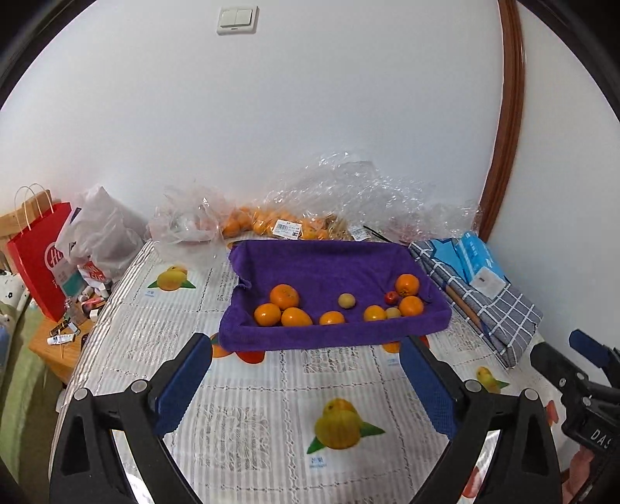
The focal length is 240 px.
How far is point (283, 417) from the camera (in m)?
0.220
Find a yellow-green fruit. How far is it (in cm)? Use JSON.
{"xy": [336, 429], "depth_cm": 21.2}
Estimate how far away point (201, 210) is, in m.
0.358
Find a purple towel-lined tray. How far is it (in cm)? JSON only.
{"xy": [324, 270], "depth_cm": 43.7}
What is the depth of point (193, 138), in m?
0.456
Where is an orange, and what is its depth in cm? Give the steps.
Location: (293, 317)
Opposite edges: (281, 317), (309, 316)
Apparent span = sqrt((309 - 281)^2 + (317 - 316)^2) = 28 px
Physical span ≈ 3.6 cm
Distance from the camera = focal length * physical span / apparent span = 240 * 3.6 / 28 = 30.9 cm
